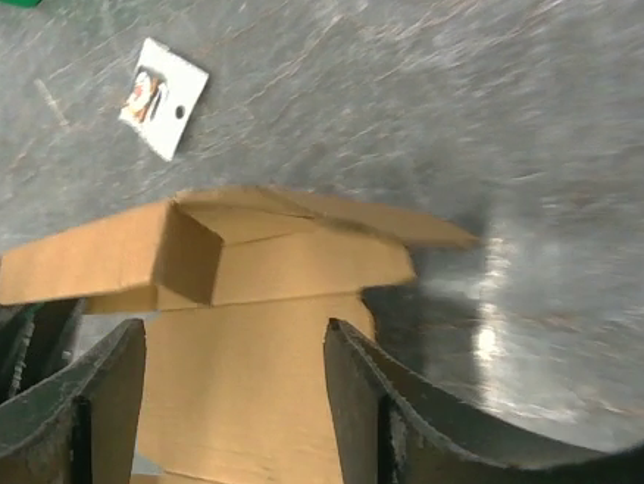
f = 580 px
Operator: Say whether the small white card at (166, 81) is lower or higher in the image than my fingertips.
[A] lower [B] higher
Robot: B
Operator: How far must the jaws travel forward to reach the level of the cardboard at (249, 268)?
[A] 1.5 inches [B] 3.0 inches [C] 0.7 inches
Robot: B
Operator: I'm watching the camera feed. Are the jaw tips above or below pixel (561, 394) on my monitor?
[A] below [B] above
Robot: B
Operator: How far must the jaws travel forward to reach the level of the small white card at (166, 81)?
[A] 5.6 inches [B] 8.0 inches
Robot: B
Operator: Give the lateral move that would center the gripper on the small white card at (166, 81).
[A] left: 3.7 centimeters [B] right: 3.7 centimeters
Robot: A
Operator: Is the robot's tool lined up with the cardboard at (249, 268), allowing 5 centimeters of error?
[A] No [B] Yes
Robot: A
